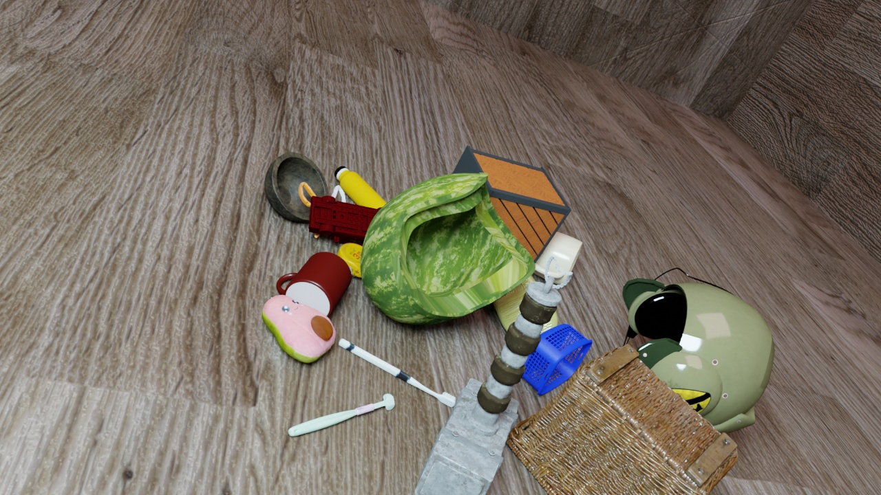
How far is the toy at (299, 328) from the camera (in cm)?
85.7
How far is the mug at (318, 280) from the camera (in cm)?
92.7
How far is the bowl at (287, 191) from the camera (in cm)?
108.7
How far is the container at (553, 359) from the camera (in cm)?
100.8
